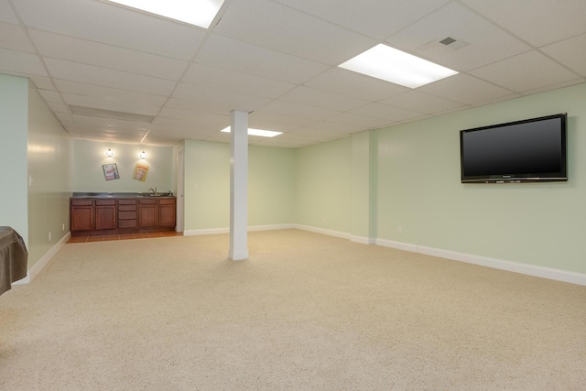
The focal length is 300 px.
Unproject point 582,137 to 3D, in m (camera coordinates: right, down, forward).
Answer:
(3.42, -0.68, 3.58)

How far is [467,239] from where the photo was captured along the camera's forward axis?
4.69 meters

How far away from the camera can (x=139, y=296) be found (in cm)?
313

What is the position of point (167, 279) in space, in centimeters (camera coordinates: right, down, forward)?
(-154, 103, 371)

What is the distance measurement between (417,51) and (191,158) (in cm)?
588

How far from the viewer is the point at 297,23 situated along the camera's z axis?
2.32 meters

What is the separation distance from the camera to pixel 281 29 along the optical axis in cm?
241

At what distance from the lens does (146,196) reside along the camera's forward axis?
8148mm

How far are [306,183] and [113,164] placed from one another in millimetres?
5277

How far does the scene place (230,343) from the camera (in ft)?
7.11

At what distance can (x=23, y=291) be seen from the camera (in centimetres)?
321

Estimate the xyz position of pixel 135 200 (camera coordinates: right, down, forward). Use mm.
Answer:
(-3950, 138, 7637)

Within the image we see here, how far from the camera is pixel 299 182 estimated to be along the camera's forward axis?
8781mm

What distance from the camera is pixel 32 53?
2.84 metres

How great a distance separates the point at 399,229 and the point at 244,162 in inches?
125

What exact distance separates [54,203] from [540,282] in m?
7.21

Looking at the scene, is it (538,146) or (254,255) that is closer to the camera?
(538,146)

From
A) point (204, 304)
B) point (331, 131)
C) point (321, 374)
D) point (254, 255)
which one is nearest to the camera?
point (321, 374)

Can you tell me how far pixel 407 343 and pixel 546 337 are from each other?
1.09 m

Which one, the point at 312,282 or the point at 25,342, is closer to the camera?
the point at 25,342

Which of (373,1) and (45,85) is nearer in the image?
(373,1)

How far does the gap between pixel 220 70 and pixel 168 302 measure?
2.43 meters

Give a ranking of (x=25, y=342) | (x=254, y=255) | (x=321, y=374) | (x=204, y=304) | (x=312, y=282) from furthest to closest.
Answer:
(x=254, y=255) > (x=312, y=282) > (x=204, y=304) > (x=25, y=342) > (x=321, y=374)
